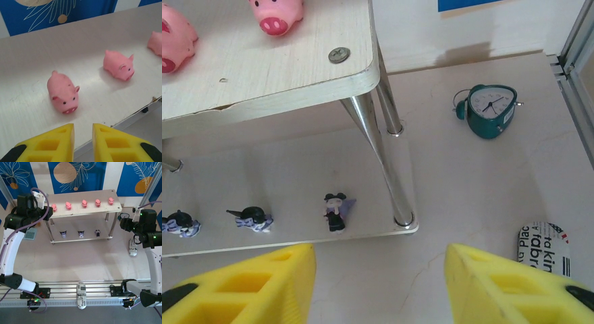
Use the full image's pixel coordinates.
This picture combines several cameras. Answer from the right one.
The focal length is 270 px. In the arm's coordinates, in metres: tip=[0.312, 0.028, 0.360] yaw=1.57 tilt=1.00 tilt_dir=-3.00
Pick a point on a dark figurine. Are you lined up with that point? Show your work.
Dark figurine: pixel (336, 211)
Going straight down, the gripper lands at: (428, 299)
Gap right in the picture ≈ -0.115 m
Gap up in the picture ≈ 0.108 m
Picture right, in the arm's axes = (cos(yaw), sin(yaw)) = (cos(1.57), sin(1.57)) = (0.001, 1.000)
Picture up, in the arm's axes = (-sin(yaw), cos(yaw)) = (-1.000, 0.001)
Move = gap right × picture right + gap up × picture up = -0.115 × (0.001, 1.000) + 0.108 × (-1.000, 0.001) = (-0.108, -0.115) m
Target = tip + move = (0.312, 0.028) + (-0.108, -0.115) = (0.204, -0.087) m
Distance to move = √((-0.108)² + (-0.115)²) = 0.158 m
Lined up (within 0.02 m)? 0.158 ≥ 0.02, so no
